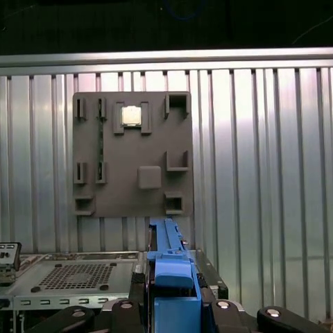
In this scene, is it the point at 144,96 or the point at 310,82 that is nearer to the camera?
the point at 144,96

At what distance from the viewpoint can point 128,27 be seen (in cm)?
129.1

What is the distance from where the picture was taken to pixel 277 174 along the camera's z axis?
1.628ft

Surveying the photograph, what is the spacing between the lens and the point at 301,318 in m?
0.103

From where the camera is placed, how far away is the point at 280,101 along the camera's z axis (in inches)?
19.70

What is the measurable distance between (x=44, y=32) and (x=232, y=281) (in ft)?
4.388

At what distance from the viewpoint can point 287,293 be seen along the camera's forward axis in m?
0.492

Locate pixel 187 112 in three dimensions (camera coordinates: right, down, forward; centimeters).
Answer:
(3.4, -8.9, 45.0)

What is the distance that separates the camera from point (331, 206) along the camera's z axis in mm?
500

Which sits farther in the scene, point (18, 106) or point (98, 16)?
point (98, 16)

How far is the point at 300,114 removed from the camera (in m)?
0.503

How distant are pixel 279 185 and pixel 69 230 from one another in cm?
38.0

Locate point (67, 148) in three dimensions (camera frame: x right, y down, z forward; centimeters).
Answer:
(-17.5, -3.2, 47.3)

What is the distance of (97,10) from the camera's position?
1.284 m

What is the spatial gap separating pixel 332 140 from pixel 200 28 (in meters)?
1.019

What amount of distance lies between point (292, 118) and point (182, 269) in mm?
455

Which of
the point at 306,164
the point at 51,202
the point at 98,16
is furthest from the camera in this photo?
the point at 98,16

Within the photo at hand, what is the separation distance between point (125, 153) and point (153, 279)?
35.8cm

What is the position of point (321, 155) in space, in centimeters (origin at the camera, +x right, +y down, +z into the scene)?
(27.7, -1.9, 50.2)

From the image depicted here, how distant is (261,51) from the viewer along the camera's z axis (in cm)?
49.9

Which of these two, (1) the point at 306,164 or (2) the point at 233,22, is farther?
(2) the point at 233,22

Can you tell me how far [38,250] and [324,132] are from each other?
21.71 inches

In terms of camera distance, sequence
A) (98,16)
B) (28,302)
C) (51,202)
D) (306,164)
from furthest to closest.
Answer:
1. (98,16)
2. (306,164)
3. (51,202)
4. (28,302)
